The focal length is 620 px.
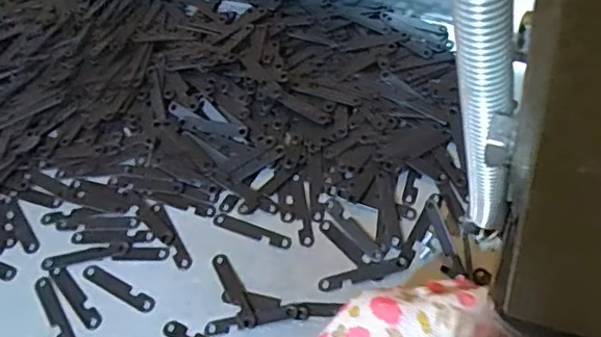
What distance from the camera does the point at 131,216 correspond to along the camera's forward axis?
1.368 ft

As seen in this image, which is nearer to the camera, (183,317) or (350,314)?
(350,314)

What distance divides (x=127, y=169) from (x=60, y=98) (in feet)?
0.288

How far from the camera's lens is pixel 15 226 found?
0.434m

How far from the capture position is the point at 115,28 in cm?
49.8

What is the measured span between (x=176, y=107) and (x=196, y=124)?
2.0 centimetres

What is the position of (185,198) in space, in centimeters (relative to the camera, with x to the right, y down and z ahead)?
(-6.9, 1.8, 41.4)

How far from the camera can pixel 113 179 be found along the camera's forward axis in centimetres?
43.5

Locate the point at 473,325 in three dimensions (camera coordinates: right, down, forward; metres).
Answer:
(0.069, 0.062, 0.243)

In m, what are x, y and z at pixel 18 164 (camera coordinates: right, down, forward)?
(-0.185, -0.005, 0.458)

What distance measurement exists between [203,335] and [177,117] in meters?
0.152

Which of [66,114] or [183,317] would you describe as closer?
[183,317]

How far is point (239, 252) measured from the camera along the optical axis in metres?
0.390

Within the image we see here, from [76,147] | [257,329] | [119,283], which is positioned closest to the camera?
[257,329]

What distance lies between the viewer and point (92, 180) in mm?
438

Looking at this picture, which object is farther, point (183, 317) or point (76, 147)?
point (76, 147)

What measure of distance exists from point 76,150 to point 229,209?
0.124 meters

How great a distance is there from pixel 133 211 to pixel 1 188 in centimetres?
9.8

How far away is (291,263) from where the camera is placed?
1.239ft

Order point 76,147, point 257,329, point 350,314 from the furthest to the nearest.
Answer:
point 76,147, point 257,329, point 350,314

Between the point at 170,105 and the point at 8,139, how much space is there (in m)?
0.114

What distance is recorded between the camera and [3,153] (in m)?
0.467

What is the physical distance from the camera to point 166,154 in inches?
17.02
